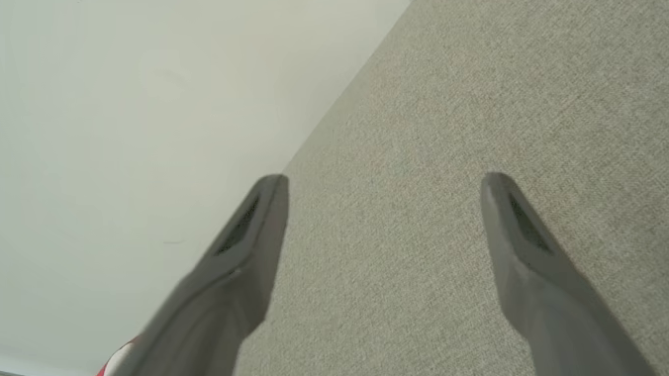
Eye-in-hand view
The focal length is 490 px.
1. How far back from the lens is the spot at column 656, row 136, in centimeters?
15 centimeters
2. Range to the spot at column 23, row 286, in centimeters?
91 centimeters
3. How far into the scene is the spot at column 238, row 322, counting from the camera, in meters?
0.08 meters
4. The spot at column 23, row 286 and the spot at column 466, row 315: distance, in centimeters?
92 centimeters
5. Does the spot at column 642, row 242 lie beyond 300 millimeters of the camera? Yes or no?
no
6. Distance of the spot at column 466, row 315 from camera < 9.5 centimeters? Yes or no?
no
